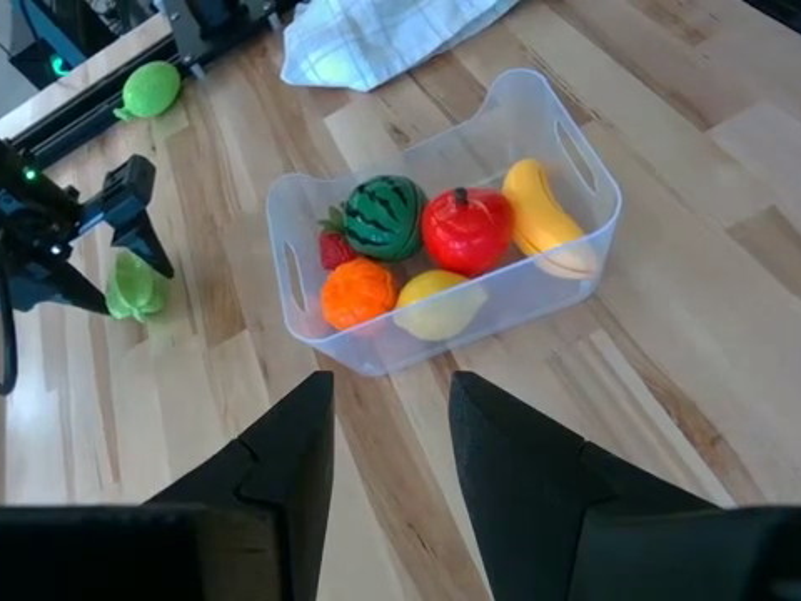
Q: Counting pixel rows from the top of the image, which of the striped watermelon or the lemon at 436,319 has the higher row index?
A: the lemon
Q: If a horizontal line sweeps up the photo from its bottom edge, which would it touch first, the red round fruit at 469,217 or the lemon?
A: the lemon
